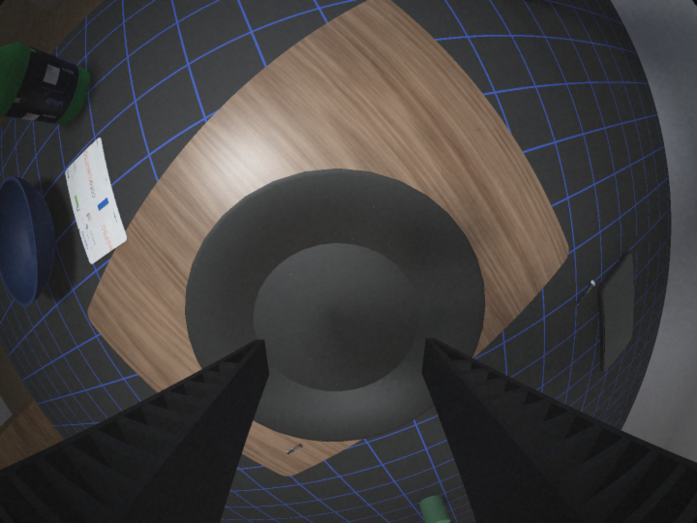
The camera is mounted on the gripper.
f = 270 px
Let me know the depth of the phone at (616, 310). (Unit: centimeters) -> 19.6 cm.
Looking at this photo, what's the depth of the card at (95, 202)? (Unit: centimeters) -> 13.5 cm.
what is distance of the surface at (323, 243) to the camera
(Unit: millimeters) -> 155 mm.
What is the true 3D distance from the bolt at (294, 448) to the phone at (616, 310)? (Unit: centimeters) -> 37.4 cm.
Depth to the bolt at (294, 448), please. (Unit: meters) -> 0.197 m.
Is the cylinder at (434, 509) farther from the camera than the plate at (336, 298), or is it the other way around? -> The cylinder.
